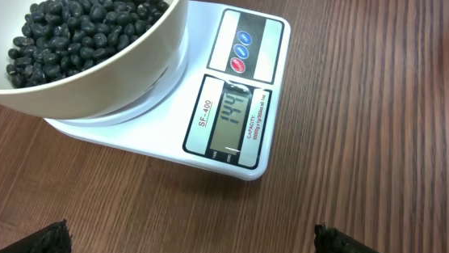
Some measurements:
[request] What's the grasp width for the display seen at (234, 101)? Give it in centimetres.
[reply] 2.0
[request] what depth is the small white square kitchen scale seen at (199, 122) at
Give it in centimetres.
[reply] 19.8
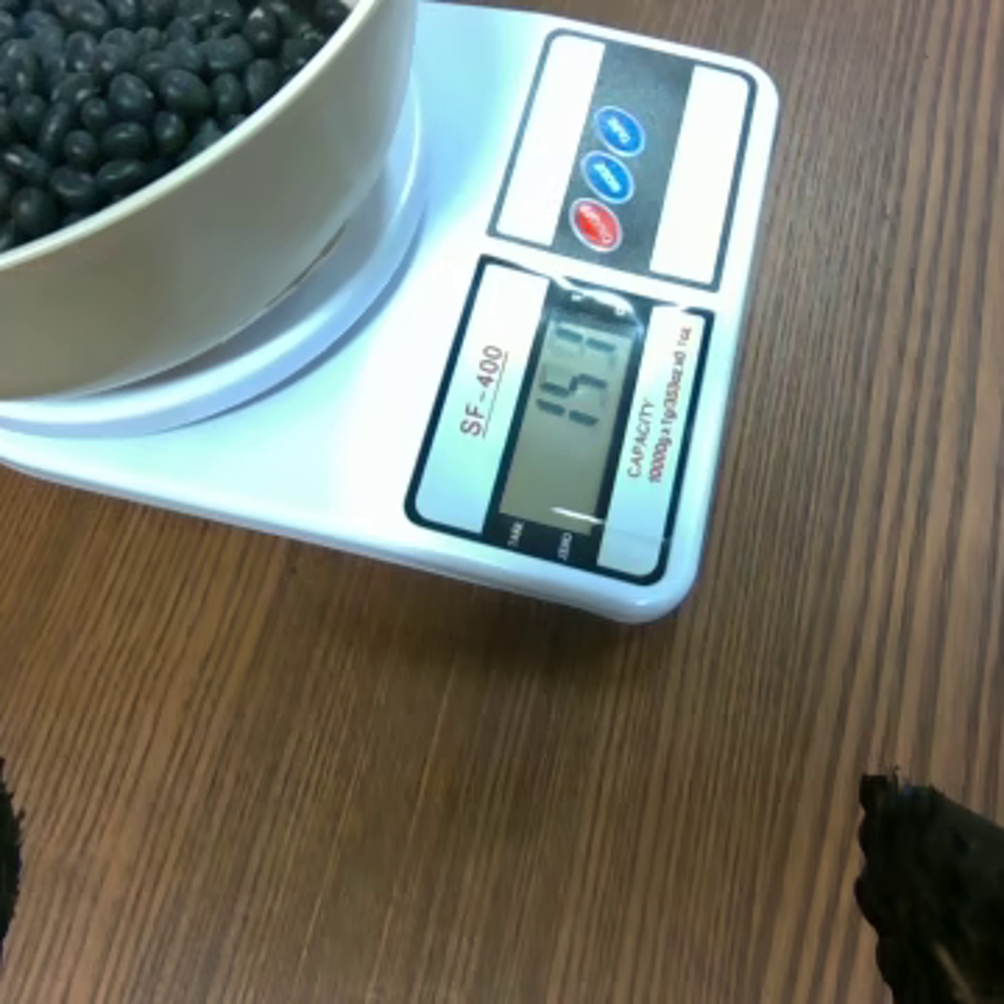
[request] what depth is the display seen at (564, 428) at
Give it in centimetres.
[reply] 19.9
